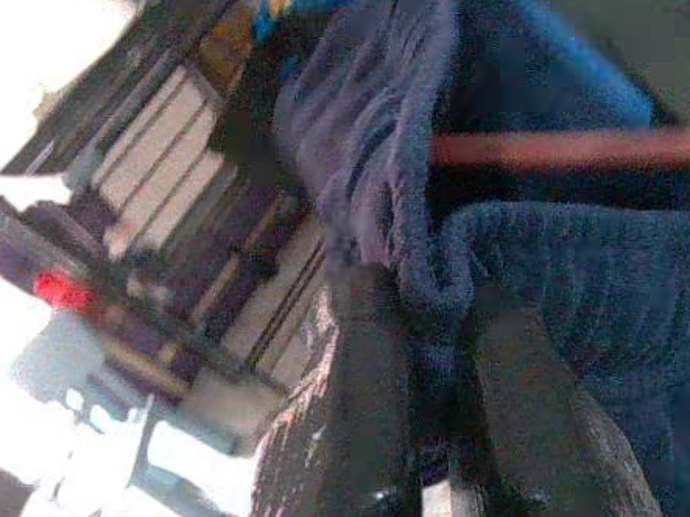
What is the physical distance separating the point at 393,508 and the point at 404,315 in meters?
0.03

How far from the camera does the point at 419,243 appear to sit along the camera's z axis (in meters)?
0.09

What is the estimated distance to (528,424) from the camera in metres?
0.06

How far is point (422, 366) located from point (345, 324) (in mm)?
12

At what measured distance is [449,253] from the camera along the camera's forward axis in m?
0.08

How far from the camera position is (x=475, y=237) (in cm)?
9.3

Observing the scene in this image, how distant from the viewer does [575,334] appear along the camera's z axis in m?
0.11

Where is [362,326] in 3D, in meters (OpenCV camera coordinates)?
(0.002, 0.008, 0.075)

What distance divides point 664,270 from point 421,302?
0.07 metres

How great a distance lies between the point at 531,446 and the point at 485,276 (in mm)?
27

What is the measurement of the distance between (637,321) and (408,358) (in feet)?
0.22

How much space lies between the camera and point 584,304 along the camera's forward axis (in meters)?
0.11

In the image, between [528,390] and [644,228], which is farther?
[644,228]

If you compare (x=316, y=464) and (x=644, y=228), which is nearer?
(x=316, y=464)

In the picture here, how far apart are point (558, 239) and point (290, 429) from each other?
6.0 cm

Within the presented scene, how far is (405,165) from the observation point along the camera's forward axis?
0.10 metres

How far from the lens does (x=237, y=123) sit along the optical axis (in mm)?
913

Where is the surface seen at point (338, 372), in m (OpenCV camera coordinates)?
(-0.001, 0.012, 0.068)

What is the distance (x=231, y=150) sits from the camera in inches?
36.53

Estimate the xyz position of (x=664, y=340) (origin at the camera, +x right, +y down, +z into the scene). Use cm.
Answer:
(6.4, 1.6, 12.3)
